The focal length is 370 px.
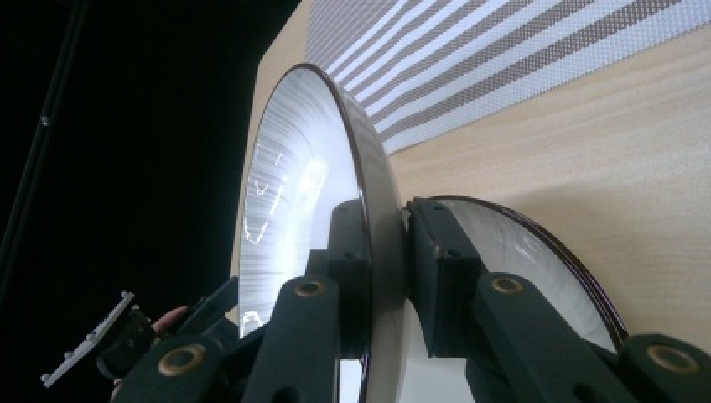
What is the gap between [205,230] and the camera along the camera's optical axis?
135.5 centimetres

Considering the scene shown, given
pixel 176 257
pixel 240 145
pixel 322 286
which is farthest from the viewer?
pixel 240 145

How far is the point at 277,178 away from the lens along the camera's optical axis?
0.223 metres

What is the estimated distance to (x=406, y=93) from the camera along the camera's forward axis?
0.303 m

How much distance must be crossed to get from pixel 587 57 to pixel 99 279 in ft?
4.562

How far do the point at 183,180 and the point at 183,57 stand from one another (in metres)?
0.467

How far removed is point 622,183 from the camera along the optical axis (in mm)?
161

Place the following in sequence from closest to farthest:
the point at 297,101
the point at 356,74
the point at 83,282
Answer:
the point at 297,101 < the point at 356,74 < the point at 83,282

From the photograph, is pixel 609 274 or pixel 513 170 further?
pixel 513 170

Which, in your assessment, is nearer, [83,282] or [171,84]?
[83,282]

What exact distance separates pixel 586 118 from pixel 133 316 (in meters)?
0.394

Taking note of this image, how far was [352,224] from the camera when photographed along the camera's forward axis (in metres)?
0.089

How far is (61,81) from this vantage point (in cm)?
117.3

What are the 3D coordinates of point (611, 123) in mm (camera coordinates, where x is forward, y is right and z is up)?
(169, 120, 36)

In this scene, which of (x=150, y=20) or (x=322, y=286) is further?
(x=150, y=20)

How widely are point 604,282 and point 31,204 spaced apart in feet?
4.685

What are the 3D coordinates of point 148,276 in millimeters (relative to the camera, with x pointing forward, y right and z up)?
(1236, -704, -255)

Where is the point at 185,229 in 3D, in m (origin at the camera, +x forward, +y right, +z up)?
(1.318, -0.615, -0.101)

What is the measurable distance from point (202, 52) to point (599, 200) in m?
1.532

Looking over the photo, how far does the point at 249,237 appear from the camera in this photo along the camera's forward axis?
237mm

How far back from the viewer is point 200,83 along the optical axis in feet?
4.577

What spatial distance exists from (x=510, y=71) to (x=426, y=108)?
0.071 m

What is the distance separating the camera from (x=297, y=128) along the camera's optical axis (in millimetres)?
203
